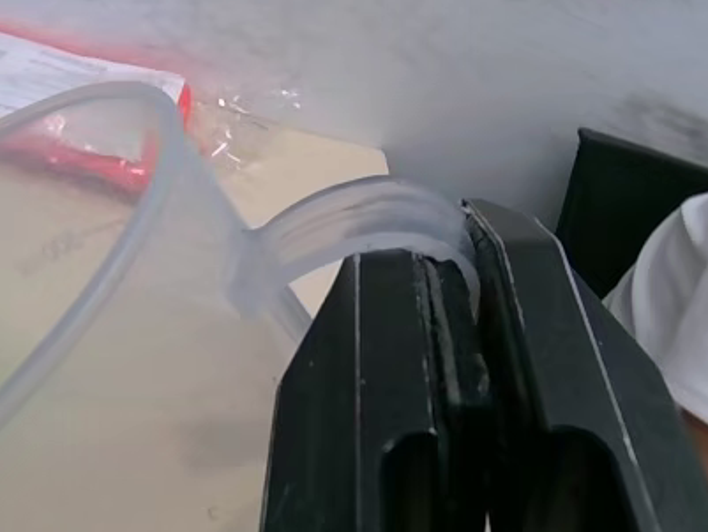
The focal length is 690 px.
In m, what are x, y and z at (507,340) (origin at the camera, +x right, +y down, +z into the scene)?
(0.014, 0.007, 0.064)

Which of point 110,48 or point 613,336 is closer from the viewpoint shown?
point 613,336

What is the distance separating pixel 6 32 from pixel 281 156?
0.259 meters

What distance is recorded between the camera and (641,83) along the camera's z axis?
71.7 centimetres

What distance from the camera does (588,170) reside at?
664 millimetres

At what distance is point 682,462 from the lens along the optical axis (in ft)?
0.196

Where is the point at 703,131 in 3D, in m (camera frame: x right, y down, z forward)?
(0.389, -0.150, 0.754)

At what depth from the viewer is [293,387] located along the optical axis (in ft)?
0.211

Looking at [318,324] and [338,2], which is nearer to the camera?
[318,324]

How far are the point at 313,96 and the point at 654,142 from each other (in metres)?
0.381

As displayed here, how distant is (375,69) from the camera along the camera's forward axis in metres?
0.667

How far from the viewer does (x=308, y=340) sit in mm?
67

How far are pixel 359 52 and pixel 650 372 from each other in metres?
0.631

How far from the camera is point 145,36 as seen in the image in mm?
625

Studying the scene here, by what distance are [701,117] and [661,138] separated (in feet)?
0.159

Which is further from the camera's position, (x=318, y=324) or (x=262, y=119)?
(x=262, y=119)

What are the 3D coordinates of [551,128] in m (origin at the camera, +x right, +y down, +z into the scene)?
(0.211, -0.147, 0.731)

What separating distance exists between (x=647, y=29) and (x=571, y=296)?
718 millimetres

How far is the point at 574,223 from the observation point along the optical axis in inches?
26.63

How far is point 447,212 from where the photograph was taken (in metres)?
0.085
